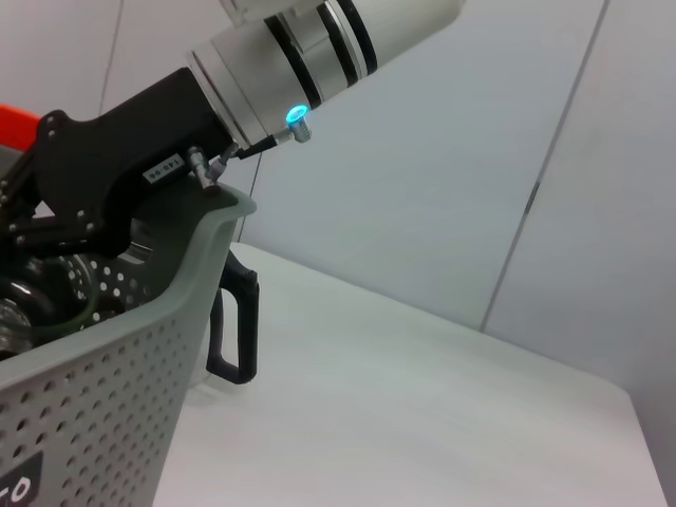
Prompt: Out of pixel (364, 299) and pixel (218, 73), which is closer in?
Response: pixel (218, 73)

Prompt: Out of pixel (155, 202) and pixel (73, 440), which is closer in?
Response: pixel (73, 440)

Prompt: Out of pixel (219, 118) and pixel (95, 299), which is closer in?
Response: pixel (219, 118)

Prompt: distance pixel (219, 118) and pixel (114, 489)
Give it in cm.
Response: about 18.3 centimeters

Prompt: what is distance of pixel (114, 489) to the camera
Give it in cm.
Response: about 29.9 centimeters

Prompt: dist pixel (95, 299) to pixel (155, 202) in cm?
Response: about 7.6 centimeters

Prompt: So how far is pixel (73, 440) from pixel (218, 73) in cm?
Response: about 17.7 centimeters

